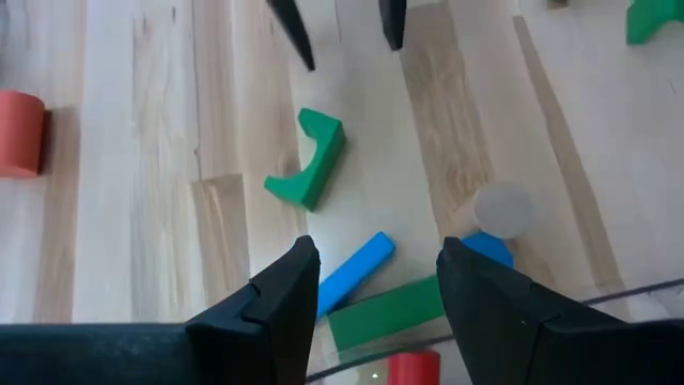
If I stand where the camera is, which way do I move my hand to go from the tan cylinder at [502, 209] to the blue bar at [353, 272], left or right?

left

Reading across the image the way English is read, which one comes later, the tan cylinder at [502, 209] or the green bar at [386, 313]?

the tan cylinder

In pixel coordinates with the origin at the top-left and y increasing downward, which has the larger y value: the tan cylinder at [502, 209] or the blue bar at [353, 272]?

the blue bar

